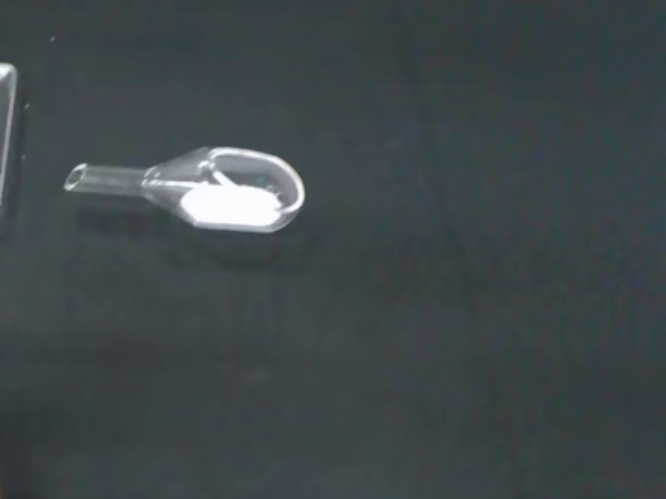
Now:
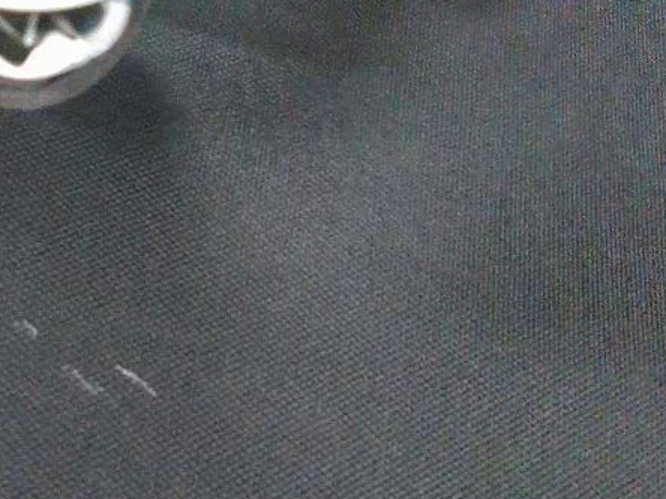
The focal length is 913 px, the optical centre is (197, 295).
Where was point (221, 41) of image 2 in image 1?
[262, 267]
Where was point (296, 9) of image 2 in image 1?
[284, 252]
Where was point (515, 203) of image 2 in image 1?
[369, 299]
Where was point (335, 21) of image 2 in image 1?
[297, 253]
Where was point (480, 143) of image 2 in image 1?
[354, 282]
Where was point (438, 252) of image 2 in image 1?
[348, 318]
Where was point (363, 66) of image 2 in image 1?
[310, 265]
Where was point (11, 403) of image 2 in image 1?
[231, 382]
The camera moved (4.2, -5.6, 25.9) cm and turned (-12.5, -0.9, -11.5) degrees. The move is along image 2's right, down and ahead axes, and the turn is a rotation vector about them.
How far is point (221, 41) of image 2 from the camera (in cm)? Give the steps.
In image 1: (262, 267)
Lens distortion: small
Corrected for the turn = (262, 267) rotated by (12.5, 0.9, 11.5) degrees = (303, 80)
Disparity in x = 303 - 221 = 82 px
Pixels from centre = 303 - 197 = 106 px
Depth = (focal length × move right - pixels from centre × move ahead) / disparity = (913 × 4.2 - 106 × 25.9) / 82 = (3834.6 - 2745.4) / 82 = 1089.2 / 82 = 13.3 cm
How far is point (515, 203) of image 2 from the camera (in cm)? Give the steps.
In image 1: (369, 299)
Lens distortion: small
Corrected for the turn = (369, 299) rotated by (12.5, 0.9, 11.5) degrees = (403, 135)
Disparity in x = 403 - 515 = -112 px
Pixels from centre = 403 - 197 = 206 px
Depth = (focal length × move right - pixels from centre × move ahead) / disparity = (913 × 4.2 - 206 × 25.9) / (-112) = (3834.6 - 5335.4) / (-112) = -1500.8 / (-112) = 13.4 cm
